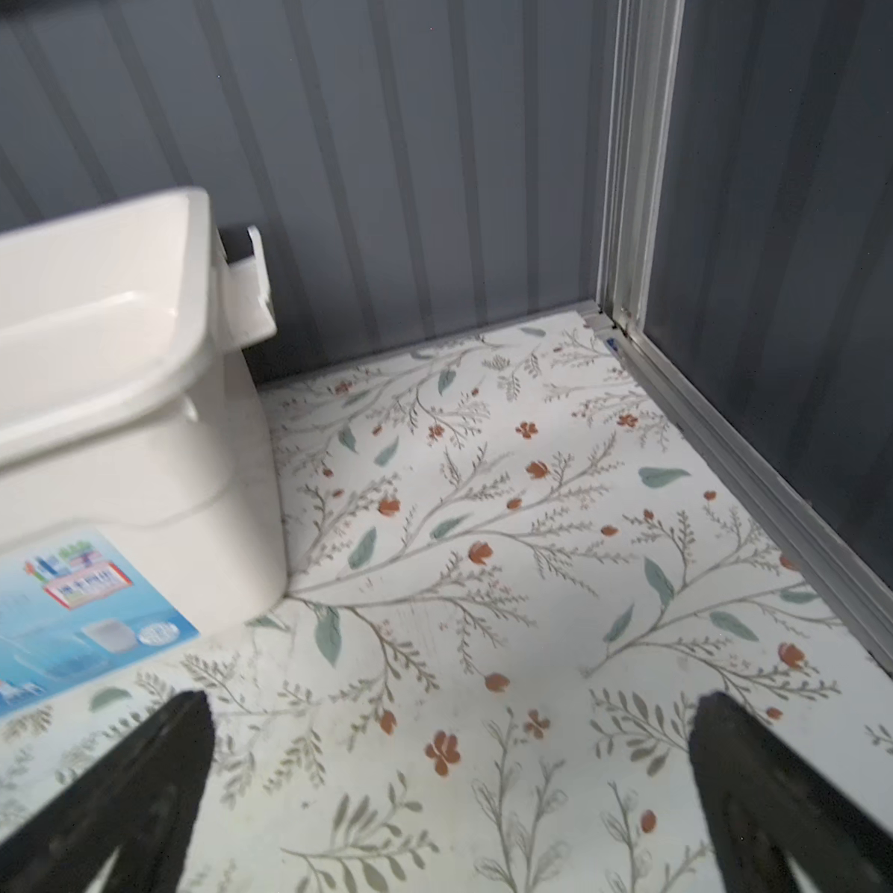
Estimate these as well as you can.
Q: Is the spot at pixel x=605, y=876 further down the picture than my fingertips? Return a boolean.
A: True.
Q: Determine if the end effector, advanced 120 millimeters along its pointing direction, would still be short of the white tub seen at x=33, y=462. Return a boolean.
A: false
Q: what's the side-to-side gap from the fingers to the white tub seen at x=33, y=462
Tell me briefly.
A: Something like 147 millimeters to the left.
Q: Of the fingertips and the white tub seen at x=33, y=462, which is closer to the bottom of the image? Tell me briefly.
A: The fingertips are closer to the bottom edge than the white tub seen at x=33, y=462.
